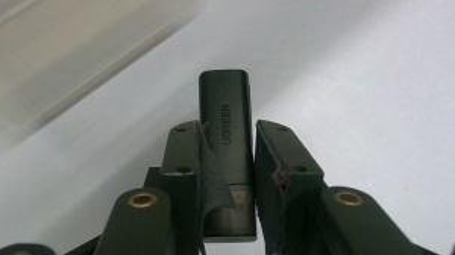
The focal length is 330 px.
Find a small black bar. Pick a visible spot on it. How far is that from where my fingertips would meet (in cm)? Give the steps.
Where the fingertips would meet: pixel (225, 156), depth ≈ 10.8 cm
Small black bar: pixel (225, 103), depth ≈ 10.7 cm
Ahead = object depth - fingertip depth = 10.7 - 10.8 = -0.1 cm
Right of the fingertips ≈ 0.0 cm
Down from the fingertips ≈ -1.7 cm
Distance = √(ahead² + right² + down²) = √((-0.1)² + 0.0² + (-1.7)²) = 1.7 cm
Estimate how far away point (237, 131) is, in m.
0.107
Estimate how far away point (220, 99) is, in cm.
10.7
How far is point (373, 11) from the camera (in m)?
0.207
